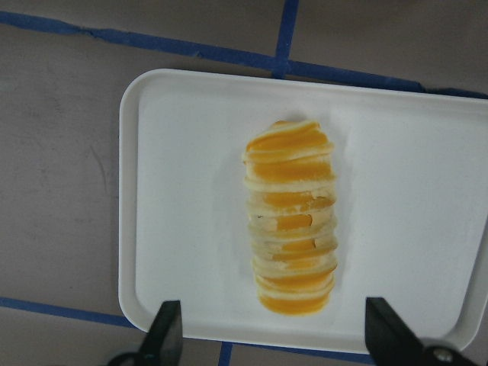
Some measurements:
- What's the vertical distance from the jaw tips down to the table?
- I'd estimate 13.3 centimeters.
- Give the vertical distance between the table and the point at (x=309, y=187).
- It's 4.0 centimeters up.
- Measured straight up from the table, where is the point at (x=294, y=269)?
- It's 4.2 centimeters up.
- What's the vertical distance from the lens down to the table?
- The camera is at 27.4 centimeters.
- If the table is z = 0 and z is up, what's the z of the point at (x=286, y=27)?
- Its height is 0.0 centimeters.
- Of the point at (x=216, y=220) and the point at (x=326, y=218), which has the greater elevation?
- It's the point at (x=326, y=218).
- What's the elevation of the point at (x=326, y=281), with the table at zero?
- Its height is 3.5 centimeters.
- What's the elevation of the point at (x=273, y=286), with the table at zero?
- Its height is 3.8 centimeters.
